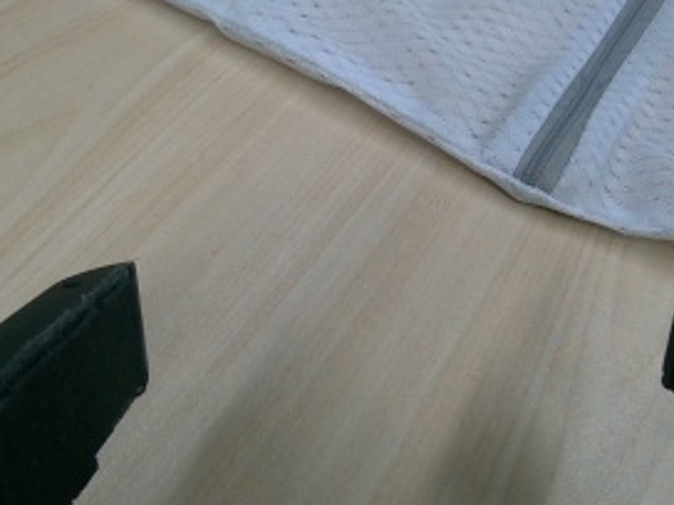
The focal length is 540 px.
Q: By what amount is point (251,87) deeper than point (531,377)?
[A] 9 mm
[B] 20 mm
[C] 4 mm
[D] 44 mm
A: D
Q: Give me the range from the camera to point (283,233).
[A] 308 mm
[B] 145 mm
A: B
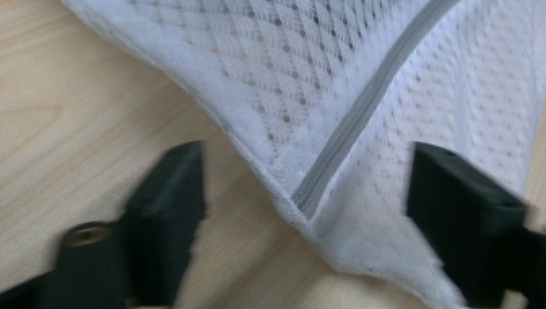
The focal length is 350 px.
Q: By what amount is point (283,156) deeper than point (454,215)?
[A] 13 mm
[B] 36 mm
[C] 22 mm
A: B
Q: Give me the range from the camera to point (493,236).
[A] 67 mm
[B] 16 mm
[C] 138 mm
[D] 33 mm
A: A
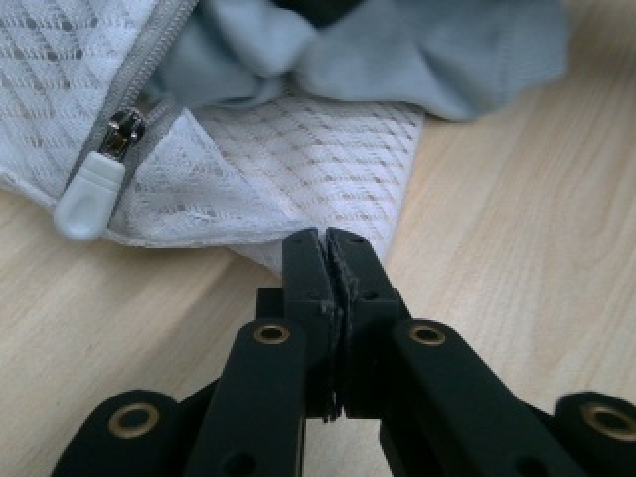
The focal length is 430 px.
Q: Give me the range from the camera to point (106,96).
[A] 77 mm
[B] 217 mm
[C] 129 mm
A: A
